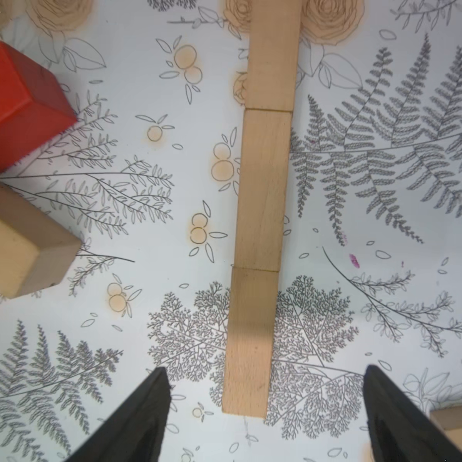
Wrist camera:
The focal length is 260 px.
If I want the fingers aimed exactly at the tan blocks near (265, 188), how do I shift them without going forward, in cm? Leave out the unit. Use signs: + is right and up. (+0.1, +4.8)
With 8 centimeters more along my pointing direction, would I still be short of the tan blocks near (265, 188)? No
